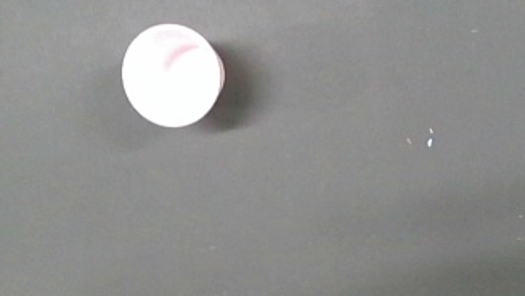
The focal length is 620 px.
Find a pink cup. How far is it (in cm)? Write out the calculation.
Pixel: (174, 76)
Edge pixels: (134, 39), (208, 112)
Size in pixels = sqrt((208 - 134)**2 + (112 - 39)**2) = 104 px
Physical size ~ 7.9 cm
Distance from the camera = focal length * physical size / size in pixels = 620 * 7.9 / 104 = 47.1 cm
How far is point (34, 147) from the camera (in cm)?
57.1
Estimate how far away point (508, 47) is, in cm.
54.8
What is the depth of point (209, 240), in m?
0.59
